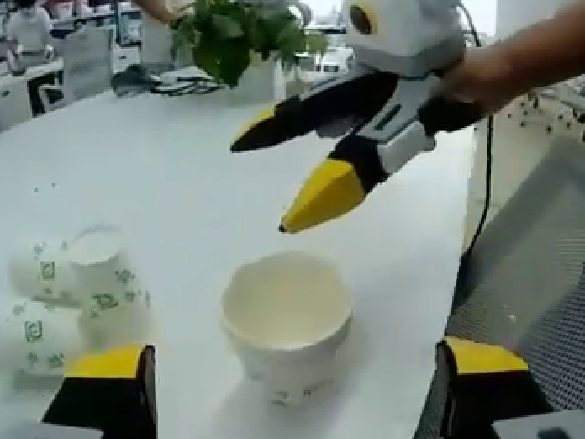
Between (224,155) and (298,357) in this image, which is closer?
(298,357)

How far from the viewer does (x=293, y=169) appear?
0.56 meters

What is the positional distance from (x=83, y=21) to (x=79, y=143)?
4730mm

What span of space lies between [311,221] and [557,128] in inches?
163.92

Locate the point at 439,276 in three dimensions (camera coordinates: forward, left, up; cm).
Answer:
(34.3, -15.1, -6.1)

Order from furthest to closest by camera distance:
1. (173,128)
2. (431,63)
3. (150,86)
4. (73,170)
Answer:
(150,86) > (173,128) > (73,170) > (431,63)

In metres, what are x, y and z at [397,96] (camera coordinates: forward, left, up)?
(0.206, -0.066, 0.076)

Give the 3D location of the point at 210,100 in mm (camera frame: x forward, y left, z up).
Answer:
(945, 231, 333)

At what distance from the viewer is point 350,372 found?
257mm

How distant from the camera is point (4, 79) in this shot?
2.04 meters

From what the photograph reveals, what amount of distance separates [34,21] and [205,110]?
135.49 inches

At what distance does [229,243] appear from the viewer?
1.311ft

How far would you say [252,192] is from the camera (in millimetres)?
497

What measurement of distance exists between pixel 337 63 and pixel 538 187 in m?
0.74

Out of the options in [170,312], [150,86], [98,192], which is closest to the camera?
[170,312]

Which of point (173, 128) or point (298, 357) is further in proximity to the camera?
point (173, 128)

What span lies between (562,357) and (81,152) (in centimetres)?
81.2

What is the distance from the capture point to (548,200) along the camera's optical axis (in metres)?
0.28

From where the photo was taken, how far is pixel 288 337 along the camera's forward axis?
0.18 meters

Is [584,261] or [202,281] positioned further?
[202,281]

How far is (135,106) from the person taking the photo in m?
0.93

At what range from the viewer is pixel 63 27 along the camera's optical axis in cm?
365.7

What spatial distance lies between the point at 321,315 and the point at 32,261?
0.27m
